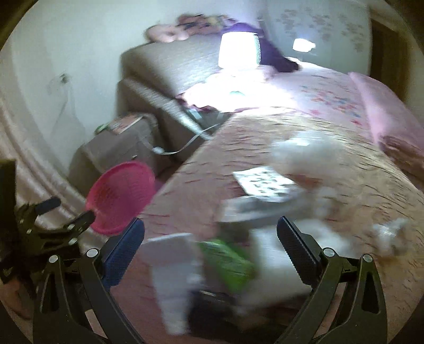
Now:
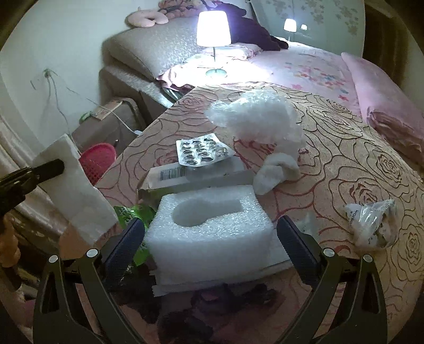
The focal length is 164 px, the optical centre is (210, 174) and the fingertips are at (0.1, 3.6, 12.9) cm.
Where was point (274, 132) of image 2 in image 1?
[322, 169]
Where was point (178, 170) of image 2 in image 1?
[253, 203]
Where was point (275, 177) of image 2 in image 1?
[324, 208]
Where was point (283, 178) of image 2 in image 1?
[329, 208]
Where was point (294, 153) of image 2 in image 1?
[334, 186]
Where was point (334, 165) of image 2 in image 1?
[362, 194]
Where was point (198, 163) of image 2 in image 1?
[273, 198]
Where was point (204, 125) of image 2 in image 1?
[255, 157]
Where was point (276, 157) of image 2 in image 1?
[325, 191]
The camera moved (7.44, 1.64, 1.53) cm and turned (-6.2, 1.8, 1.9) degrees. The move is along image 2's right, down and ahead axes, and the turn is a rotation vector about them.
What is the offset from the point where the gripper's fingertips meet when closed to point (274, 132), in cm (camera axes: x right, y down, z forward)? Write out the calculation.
Match in image 1: (322, 169)
Lens distortion: too large to triangulate
Depth ≈ 16.6 cm
Right of the camera ≈ 7.0 cm
Down from the camera ≈ -4.5 cm
Offset = (right, down, depth) - fingertips = (7.0, -4.5, 16.6) - (0.1, 3.6, 12.9) = (6.9, -8.1, 3.7) cm
Would closing now pinch that exact spot? no
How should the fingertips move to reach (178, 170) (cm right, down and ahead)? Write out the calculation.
Match in image 1: (253, 203)
Lens distortion: small
Without the rotation = (253, 203) rotated by (6.2, -1.8, -1.9) degrees = (248, 184)
Shift in x = 248 - 178 = 70 px
Pixels from centre = 248 - 210 = 38 px
Depth = (focal length × move right - pixels from centre × move ahead) / shift = (164 × 7.44 - 38 × 1.53) / 70 = (1220.16 - 58.14) / 70 = 1162.02 / 70 = 16.6 cm
Right of the camera = (x - centre x) × depth / focal length = (178 - 210) × 16.6 / 164 = -3.2 cm
Down from the camera = (y - centre y) × depth / focal length = (170 - 174) × 16.6 / 164 = -0.4 cm
Offset = (right, down, depth) - fingertips = (-3.2, -0.4, 16.6) - (0.1, 3.6, 12.9) = (-3.3, -4.0, 3.7) cm
Would closing now pinch that exact spot? no
